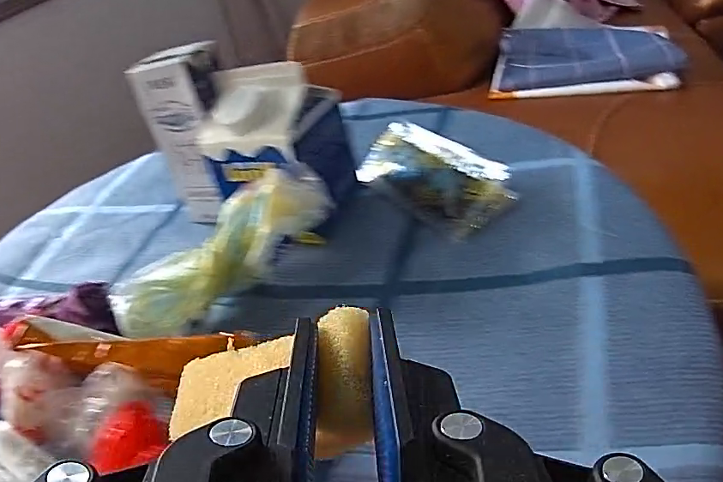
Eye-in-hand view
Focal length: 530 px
Question: If the image were displayed upside down on a monitor, which of the yellow sponge @ (342, 371) or the shiny packet @ (436, 170) would a viewer see further down the screen?
1. the shiny packet
2. the yellow sponge
Answer: 1

Question: If this were one lens of a stereo pair, which would show the smaller disparity between left and right images: the shiny packet @ (436, 170) or the yellow sponge @ (342, 371)?
1. the yellow sponge
2. the shiny packet
Answer: 2

